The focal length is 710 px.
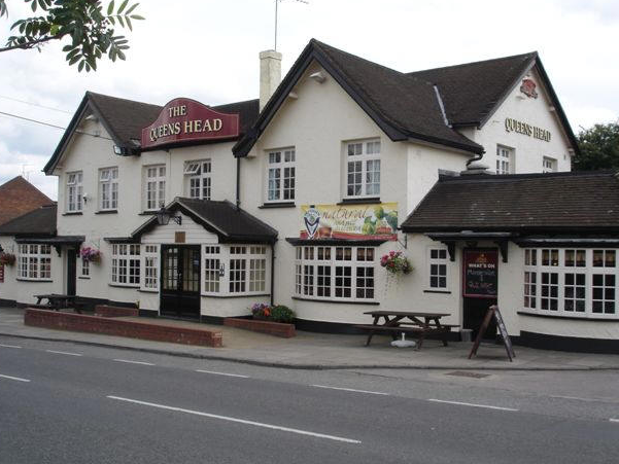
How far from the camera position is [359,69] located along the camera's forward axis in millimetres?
21939

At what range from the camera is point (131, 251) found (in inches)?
1051

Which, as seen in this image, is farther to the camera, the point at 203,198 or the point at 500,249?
the point at 203,198

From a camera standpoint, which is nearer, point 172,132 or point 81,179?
point 172,132

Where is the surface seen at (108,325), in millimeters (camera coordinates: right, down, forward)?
(-5823, 2717, 20720)

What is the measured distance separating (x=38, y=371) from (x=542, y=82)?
20.1 m

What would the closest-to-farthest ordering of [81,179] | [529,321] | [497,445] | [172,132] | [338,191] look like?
[497,445] → [529,321] → [338,191] → [172,132] → [81,179]

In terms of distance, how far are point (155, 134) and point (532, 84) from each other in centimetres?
1356

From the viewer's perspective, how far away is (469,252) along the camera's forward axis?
741 inches

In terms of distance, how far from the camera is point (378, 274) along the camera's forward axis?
66.5 feet

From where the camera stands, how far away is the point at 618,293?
641 inches

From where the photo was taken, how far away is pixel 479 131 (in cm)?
2216

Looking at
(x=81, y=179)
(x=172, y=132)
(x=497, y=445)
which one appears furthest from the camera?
(x=81, y=179)

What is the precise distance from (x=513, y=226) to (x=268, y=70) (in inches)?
440

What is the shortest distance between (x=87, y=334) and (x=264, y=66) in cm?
1085

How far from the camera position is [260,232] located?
2229 cm

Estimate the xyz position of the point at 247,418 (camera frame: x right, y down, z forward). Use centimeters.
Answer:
(-82, 248, 950)

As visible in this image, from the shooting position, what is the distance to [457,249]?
18880 mm

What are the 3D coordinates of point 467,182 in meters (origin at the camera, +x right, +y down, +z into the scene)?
(4.50, -1.41, 20.36)

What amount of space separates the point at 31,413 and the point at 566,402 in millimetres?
7892

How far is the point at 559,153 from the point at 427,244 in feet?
35.6

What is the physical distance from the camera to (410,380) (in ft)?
43.7

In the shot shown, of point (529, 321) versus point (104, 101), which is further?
point (104, 101)
